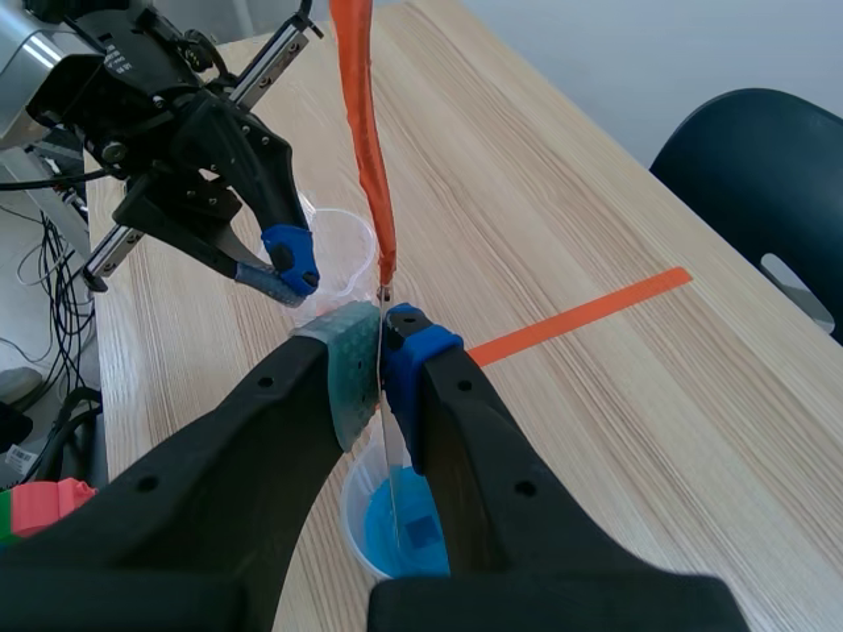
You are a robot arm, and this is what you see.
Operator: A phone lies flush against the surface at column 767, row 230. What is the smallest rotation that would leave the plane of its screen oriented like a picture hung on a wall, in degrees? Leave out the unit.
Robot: 5
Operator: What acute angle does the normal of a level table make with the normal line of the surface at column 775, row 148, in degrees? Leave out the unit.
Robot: 54
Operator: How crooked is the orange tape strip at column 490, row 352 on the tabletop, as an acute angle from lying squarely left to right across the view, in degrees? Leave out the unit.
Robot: 23
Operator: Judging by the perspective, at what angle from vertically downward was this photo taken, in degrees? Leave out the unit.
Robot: 35
